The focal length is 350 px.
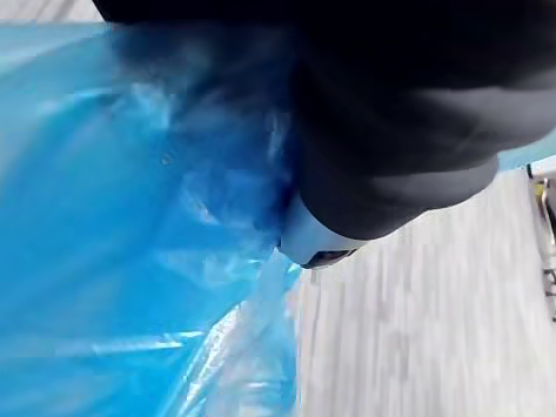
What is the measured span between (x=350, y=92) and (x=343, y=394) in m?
1.035

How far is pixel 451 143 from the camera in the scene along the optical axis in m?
0.080

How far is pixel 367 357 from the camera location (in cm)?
102.7

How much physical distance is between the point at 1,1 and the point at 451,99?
80.4 centimetres

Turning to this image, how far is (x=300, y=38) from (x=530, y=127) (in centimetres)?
5.4

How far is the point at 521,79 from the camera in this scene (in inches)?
2.57

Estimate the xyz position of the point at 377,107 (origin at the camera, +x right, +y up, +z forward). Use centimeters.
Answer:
(2.3, 2.3, 7.8)

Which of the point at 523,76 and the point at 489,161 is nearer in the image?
the point at 523,76

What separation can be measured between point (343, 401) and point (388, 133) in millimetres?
1033

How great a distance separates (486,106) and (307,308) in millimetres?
907

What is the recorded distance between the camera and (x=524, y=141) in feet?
0.257

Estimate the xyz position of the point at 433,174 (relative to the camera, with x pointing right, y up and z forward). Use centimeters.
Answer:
(4.1, 0.9, 9.1)

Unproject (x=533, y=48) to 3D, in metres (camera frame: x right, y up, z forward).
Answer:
(0.045, 0.028, 0.059)

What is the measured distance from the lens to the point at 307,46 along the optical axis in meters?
0.076

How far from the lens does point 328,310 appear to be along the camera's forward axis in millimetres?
969

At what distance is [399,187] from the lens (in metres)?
0.094

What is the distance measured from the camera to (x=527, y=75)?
0.064 metres

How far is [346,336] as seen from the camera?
0.992 meters

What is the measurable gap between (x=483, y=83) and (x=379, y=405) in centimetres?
115.9
